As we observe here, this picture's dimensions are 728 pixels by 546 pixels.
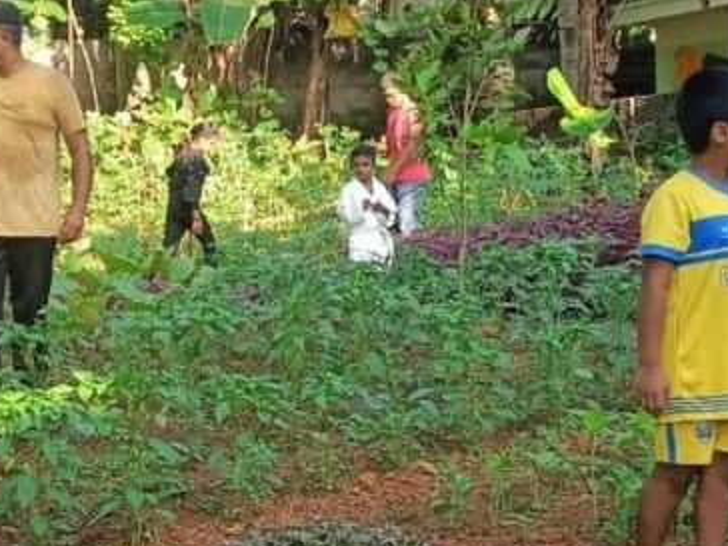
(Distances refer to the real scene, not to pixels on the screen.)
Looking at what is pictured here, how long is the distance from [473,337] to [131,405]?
5.40 feet

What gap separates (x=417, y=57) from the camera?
9.15 metres

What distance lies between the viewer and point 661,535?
404 centimetres

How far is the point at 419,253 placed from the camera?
315 inches

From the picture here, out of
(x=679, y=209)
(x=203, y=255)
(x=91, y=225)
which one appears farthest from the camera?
(x=91, y=225)

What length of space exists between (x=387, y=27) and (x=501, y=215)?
4.29m

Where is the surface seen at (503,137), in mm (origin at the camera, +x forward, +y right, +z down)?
(9598, 819, -807)

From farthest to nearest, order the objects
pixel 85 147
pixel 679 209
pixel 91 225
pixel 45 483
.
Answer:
pixel 91 225 > pixel 85 147 > pixel 45 483 > pixel 679 209

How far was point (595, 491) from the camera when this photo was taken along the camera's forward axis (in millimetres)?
5003

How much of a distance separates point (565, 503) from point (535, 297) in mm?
2635

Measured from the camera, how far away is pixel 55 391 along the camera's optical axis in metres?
4.86

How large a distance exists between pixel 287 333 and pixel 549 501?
4.54ft

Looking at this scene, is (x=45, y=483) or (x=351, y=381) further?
(x=351, y=381)

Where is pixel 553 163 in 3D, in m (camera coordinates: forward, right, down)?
(14.11, 1.63, -0.96)

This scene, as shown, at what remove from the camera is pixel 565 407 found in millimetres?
6081

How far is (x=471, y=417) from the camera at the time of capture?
584cm

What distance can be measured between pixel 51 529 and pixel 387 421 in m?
1.36

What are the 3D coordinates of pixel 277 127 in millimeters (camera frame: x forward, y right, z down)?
(16990, -925, -1547)

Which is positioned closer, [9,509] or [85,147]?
[9,509]

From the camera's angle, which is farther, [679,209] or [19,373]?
[19,373]

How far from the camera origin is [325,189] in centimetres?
1492

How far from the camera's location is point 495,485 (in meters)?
5.11

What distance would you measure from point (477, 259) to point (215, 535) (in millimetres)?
3838
